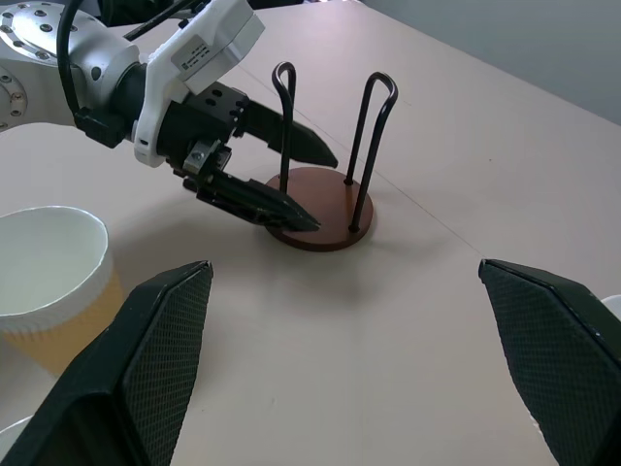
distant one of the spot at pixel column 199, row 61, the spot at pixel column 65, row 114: the spot at pixel column 65, row 114
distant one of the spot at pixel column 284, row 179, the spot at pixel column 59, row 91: the spot at pixel column 284, row 179
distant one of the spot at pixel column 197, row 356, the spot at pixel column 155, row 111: the spot at pixel column 155, row 111
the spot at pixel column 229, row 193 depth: 23.6cm
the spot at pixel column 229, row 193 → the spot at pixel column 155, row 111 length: 6.3cm
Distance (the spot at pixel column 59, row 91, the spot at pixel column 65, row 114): 1.5cm
